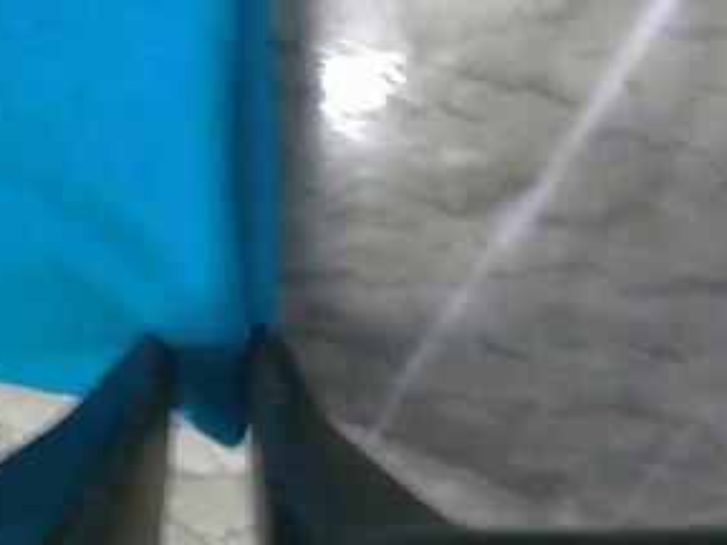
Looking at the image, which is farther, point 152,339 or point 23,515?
point 152,339

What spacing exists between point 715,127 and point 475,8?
30mm

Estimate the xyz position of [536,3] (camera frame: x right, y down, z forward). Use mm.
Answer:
(20, -31, 116)

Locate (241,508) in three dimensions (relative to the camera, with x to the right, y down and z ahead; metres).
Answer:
(-0.021, 0.040, 0.167)

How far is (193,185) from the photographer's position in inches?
5.06

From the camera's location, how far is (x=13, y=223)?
138 millimetres

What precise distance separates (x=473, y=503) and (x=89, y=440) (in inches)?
2.75

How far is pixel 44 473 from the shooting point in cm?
8.9

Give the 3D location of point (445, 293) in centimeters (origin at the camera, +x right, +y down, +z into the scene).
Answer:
(1.1, 0.3, 13.7)

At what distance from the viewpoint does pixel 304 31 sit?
12.7 centimetres

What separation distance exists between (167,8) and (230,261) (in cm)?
3.5

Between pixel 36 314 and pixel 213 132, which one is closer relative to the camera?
pixel 213 132

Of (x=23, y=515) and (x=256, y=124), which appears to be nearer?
(x=23, y=515)

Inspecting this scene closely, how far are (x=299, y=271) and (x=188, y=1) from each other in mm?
43

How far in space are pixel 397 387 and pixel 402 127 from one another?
0.039m

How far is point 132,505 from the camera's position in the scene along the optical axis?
0.096 meters

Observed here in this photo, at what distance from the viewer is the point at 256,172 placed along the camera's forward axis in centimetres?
13.1

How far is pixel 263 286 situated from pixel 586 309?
1.70 inches

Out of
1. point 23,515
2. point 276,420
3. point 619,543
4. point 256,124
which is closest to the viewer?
point 619,543

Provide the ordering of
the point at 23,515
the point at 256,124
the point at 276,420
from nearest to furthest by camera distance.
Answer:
the point at 23,515 → the point at 276,420 → the point at 256,124

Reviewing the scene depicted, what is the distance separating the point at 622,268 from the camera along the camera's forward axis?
0.127 metres

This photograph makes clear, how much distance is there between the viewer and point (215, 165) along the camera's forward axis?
12.7 cm

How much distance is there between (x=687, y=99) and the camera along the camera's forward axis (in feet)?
0.380
